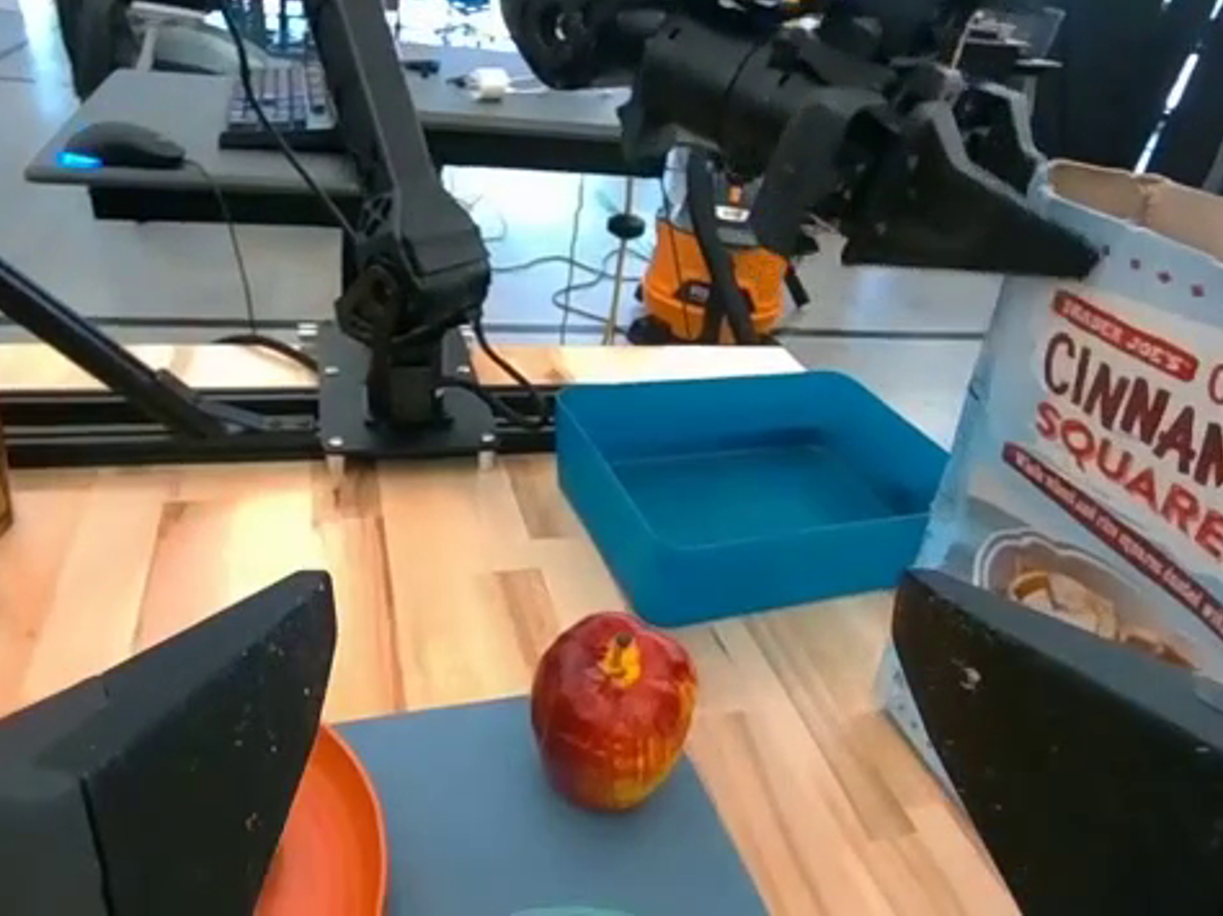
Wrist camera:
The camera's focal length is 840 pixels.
[request] Q: distance between the red apple located at (x=612, y=695) and the plate located at (x=326, y=834) in inches? Use a full sentence.
[reply] A string stretched from the red apple located at (x=612, y=695) to the plate located at (x=326, y=834) would measure 5.1 inches.
[request] Width of the red apple located at (x=612, y=695) please. (Unit: inches) Use a full sentence.
[reply] The estimated width of the red apple located at (x=612, y=695) is 2.7 inches.
[request] distance camera the plate located at (x=326, y=834)
(Unit: inches) Use a full sentence.
[reply] The plate located at (x=326, y=834) appears at a camera distance of 13.3 inches.
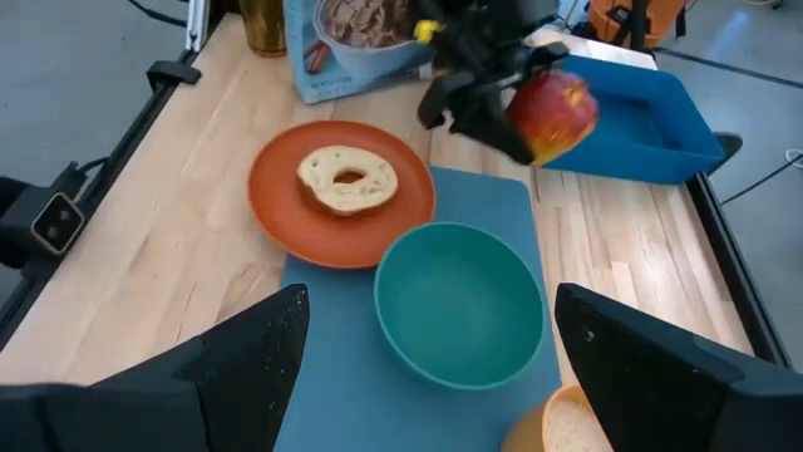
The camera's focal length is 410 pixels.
[request] Q: distance between the amber cylinder located at (x=260, y=23) and the red apple located at (x=553, y=112) in inches? Use a full sentence.
[reply] A string stretched from the amber cylinder located at (x=260, y=23) to the red apple located at (x=553, y=112) would measure 16.6 inches.
[request] distance camera the bowl located at (x=458, y=300)
(Unit: inches) Use a full sentence.
[reply] The bowl located at (x=458, y=300) appears at a camera distance of 15.7 inches.
